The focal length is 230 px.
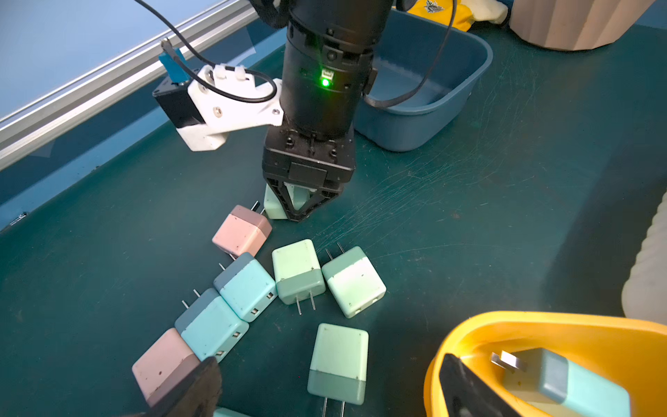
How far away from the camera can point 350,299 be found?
0.607 ft

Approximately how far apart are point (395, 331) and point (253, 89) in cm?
20.5

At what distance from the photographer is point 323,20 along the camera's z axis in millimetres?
114

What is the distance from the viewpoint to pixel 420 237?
9.00 inches

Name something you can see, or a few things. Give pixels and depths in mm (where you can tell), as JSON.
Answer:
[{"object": "loose plugs", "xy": [297, 270], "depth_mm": 199}, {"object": "pink plug", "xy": [242, 231], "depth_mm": 221}, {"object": "blue bin", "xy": [407, 125], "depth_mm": 243}, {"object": "mint plug", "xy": [277, 207]}, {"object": "counter", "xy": [469, 216], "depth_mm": 234}]

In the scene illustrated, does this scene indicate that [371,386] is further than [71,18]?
No

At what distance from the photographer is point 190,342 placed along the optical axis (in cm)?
18.0

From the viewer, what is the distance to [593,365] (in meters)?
0.157

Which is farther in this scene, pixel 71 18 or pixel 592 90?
pixel 592 90

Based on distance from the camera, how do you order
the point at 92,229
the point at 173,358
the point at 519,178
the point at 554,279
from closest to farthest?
1. the point at 173,358
2. the point at 554,279
3. the point at 519,178
4. the point at 92,229

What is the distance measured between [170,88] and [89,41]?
0.853ft

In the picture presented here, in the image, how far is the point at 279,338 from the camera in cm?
19.9

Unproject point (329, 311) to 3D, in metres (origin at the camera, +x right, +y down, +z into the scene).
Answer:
(-0.001, 0.073, 0.205)

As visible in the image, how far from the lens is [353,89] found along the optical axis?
141 mm

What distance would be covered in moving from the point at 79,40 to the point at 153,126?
0.356 feet

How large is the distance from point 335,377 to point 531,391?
12.0cm

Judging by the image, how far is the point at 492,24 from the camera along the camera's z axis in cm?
38.6

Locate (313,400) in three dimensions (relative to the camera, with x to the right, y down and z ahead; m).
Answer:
(-0.012, 0.126, 0.177)
